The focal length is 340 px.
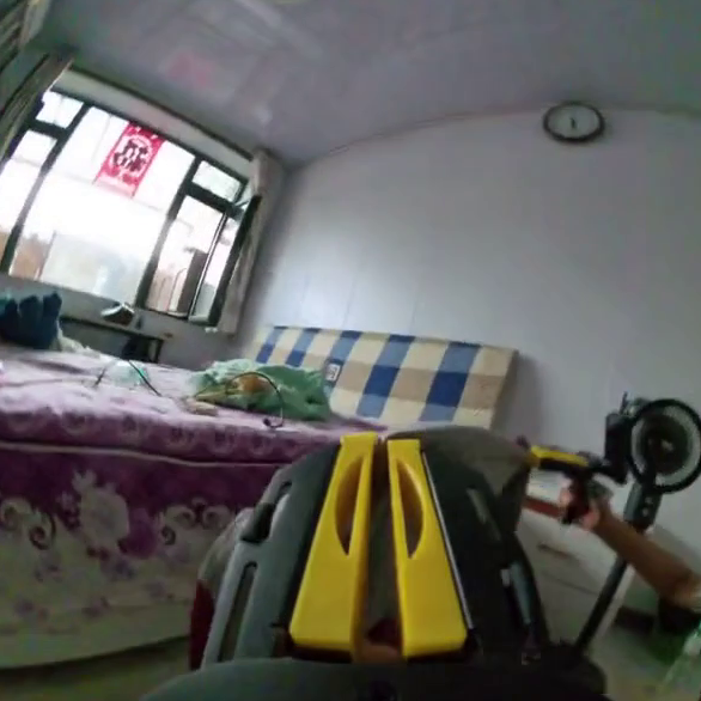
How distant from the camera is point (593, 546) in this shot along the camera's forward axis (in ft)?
3.259

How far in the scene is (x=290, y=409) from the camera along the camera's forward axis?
122.3 cm

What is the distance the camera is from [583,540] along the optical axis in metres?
1.036

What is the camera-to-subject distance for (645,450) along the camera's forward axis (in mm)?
814
